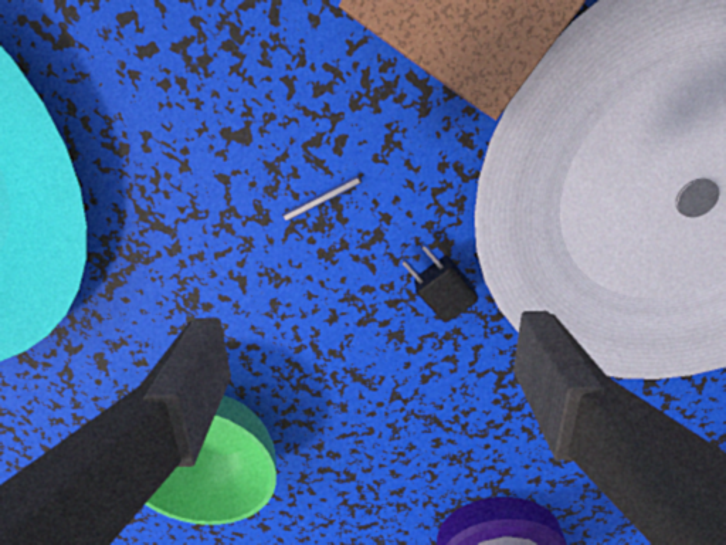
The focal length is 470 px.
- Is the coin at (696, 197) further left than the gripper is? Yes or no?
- no
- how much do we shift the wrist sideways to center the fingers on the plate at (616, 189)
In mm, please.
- Roughly 117 millimeters to the right for the plate at (616, 189).
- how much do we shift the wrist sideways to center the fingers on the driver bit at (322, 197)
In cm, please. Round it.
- For the driver bit at (322, 197): 2 centimeters to the left.
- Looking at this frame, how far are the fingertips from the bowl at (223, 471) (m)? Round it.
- Estimated at 0.21 meters.
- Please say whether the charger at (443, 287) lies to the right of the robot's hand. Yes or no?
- yes
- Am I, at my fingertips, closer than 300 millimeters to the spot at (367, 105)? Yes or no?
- yes
